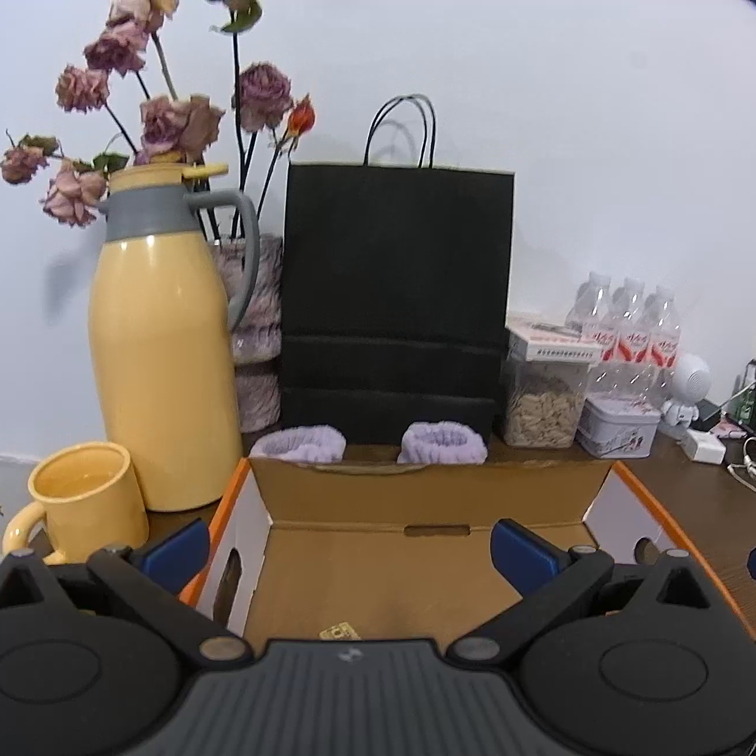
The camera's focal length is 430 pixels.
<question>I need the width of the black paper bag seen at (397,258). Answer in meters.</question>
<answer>~0.25 m</answer>
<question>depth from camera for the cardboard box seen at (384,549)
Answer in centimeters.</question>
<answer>~35 cm</answer>
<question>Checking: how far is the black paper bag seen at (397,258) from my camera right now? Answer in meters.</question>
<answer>~0.45 m</answer>
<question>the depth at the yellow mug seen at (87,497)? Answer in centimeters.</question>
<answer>~27 cm</answer>
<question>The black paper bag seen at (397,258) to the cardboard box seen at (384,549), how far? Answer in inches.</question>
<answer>~12 in</answer>
